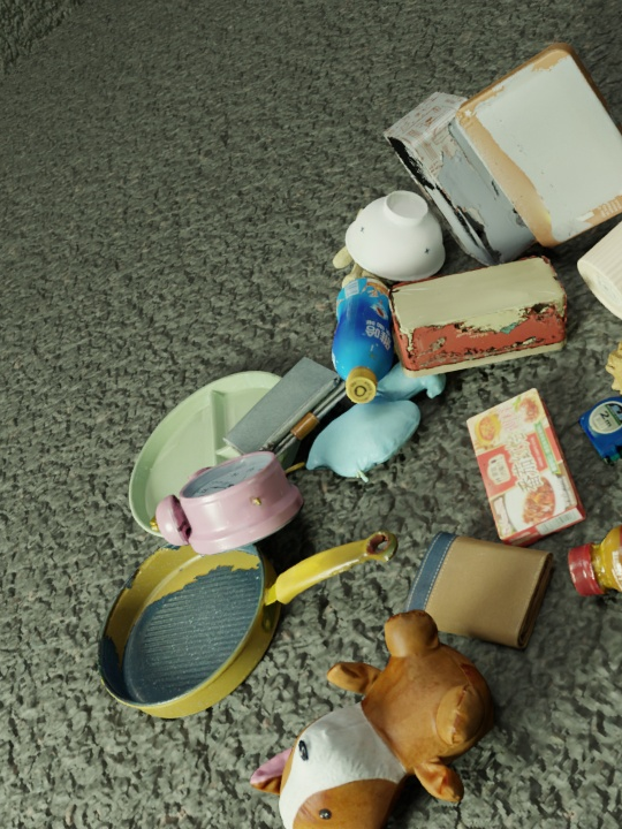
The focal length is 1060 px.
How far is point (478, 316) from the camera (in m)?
1.008
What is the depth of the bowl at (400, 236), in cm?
120.9
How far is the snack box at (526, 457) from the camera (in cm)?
96.1
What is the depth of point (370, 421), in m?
1.055
